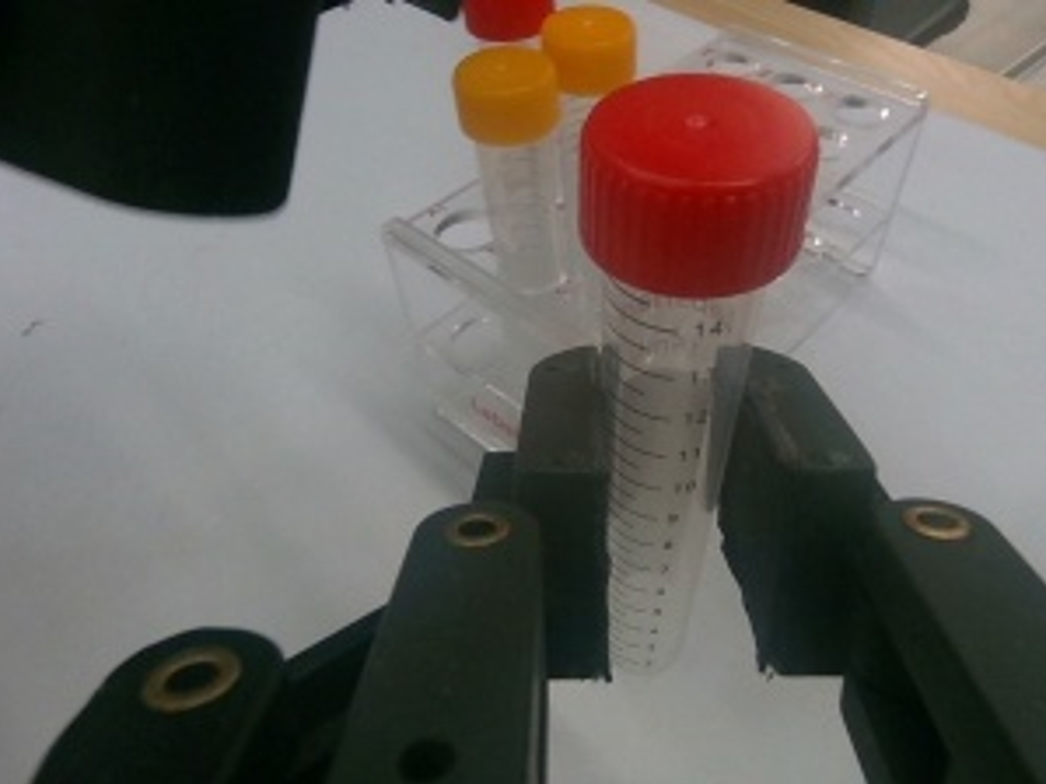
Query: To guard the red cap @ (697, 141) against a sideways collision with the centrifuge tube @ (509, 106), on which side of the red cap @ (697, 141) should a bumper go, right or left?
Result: left
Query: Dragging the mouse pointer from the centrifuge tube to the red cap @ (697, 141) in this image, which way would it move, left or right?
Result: right
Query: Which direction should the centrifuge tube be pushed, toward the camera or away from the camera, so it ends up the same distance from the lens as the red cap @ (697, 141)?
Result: toward the camera
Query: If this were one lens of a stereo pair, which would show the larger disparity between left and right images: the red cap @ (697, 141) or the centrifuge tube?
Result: the red cap
